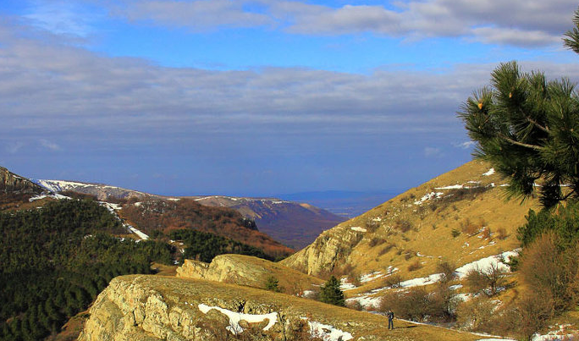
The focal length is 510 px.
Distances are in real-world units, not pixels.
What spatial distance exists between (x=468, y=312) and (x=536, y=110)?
2908cm

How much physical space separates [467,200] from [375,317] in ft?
137

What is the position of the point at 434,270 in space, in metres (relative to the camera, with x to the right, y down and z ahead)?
(12.88, 9.06, 46.13)

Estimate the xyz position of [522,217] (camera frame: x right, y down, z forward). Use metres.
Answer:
(22.89, 4.89, 52.29)

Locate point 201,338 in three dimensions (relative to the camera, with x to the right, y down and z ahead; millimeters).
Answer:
(-4191, 8051, 23354)

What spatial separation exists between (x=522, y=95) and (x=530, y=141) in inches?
20.1

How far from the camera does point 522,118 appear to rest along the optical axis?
579 centimetres

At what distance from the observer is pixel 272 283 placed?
110ft

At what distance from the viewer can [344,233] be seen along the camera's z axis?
68.3m

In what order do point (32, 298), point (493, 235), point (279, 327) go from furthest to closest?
point (32, 298), point (493, 235), point (279, 327)

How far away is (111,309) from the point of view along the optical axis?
92.6ft

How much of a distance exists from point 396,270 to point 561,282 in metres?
26.8

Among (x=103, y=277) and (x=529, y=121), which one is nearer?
(x=529, y=121)

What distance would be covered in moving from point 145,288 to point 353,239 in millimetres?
43423

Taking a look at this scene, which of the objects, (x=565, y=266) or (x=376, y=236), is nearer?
(x=565, y=266)

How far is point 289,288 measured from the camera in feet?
128

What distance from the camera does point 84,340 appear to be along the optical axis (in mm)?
29423

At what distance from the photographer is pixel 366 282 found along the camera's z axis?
50.4m

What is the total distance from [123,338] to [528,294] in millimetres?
21374

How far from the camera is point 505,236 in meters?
48.7

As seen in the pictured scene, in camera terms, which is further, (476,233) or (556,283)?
(476,233)

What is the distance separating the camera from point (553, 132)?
5301 mm

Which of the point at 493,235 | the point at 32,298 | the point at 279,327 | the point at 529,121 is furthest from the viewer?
the point at 32,298
